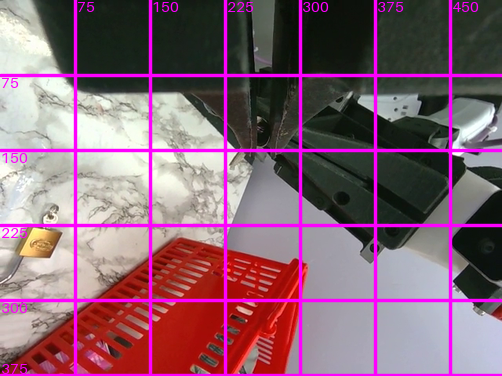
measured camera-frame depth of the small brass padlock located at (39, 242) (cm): 33
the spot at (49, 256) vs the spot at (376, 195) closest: spot at (376, 195)
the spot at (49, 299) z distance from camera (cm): 37
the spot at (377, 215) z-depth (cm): 17
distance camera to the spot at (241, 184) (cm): 76
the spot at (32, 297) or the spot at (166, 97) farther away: spot at (166, 97)
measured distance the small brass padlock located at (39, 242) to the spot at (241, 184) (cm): 48
